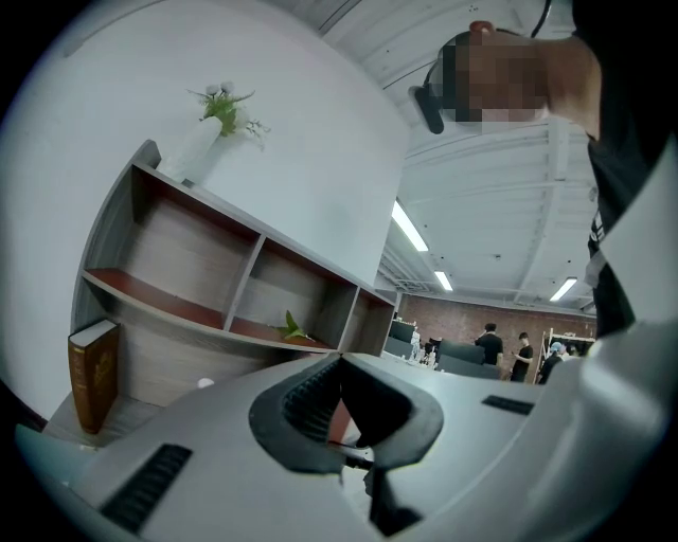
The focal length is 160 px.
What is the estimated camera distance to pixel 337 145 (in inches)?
22.42

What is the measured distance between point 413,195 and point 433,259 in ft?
6.324

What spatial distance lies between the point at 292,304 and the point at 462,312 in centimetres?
543.9

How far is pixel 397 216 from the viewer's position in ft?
5.988

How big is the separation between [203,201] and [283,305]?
346 mm

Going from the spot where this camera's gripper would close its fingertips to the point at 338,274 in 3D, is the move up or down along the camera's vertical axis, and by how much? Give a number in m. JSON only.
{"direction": "up", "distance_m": 0.054}

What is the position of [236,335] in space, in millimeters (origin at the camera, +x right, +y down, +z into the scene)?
(-198, 119, 273)

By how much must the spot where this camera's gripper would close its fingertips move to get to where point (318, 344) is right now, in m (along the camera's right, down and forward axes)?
(-0.063, 0.148, 0.326)

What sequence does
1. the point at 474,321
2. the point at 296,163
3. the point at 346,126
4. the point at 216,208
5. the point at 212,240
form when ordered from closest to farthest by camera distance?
the point at 216,208
the point at 212,240
the point at 296,163
the point at 346,126
the point at 474,321

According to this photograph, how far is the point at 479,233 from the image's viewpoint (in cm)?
196.0

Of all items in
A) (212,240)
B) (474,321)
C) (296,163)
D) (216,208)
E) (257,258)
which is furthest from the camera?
(474,321)

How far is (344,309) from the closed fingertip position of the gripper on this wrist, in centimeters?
37.6

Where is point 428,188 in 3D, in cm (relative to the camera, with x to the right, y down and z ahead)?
(116.0, -109.9, 172.5)

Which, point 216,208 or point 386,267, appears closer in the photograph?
point 216,208

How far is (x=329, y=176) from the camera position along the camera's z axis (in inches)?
22.01

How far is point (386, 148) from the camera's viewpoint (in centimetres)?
80.1

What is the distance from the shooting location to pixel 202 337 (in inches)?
12.78

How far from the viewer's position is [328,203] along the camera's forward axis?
1.851 feet

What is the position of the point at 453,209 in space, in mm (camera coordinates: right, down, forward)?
(1603, -910, 1818)

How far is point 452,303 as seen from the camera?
438.5 cm

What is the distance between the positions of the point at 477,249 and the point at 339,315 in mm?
3126

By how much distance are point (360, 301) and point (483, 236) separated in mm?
2655

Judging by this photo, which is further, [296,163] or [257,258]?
[296,163]

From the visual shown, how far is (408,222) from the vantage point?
6.086ft

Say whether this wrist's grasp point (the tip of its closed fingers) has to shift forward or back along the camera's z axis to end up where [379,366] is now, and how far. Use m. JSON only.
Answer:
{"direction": "back", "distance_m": 0.020}

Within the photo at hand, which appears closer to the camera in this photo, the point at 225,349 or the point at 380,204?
the point at 225,349

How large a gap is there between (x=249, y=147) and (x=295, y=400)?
0.588m
